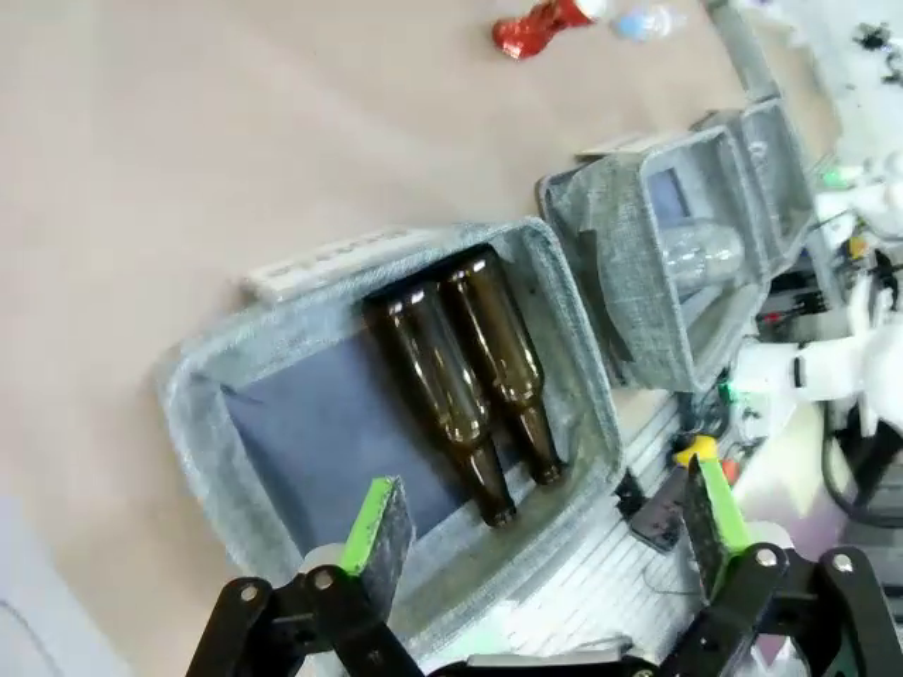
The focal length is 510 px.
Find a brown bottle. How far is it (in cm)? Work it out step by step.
Location: (405, 313)
Endpoints: (418, 418), (482, 390)
Apparent size = √((482 − 418)² + (418 − 390)²) = 70 px
Actual size ≈ 4.7 cm
Depth = focal length × actual size / apparent size = 510 × 4.7 / 70 = 34.2 cm
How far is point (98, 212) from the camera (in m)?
0.257
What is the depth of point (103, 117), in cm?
25.6
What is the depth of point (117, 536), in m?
0.253
